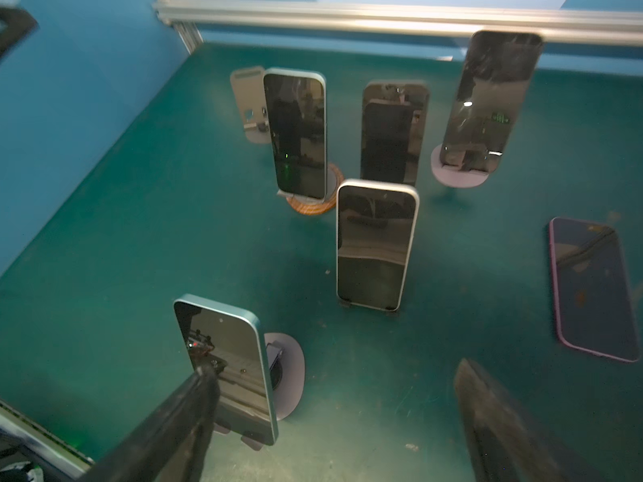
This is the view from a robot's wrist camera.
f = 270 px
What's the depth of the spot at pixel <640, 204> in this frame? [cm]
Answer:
32.9
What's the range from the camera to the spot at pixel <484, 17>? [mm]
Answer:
410
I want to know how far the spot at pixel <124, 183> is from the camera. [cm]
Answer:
48.5
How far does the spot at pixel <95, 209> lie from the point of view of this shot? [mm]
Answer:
470
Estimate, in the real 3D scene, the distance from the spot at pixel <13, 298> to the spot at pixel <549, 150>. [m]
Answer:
0.813
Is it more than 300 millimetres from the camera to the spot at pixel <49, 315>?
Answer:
Yes
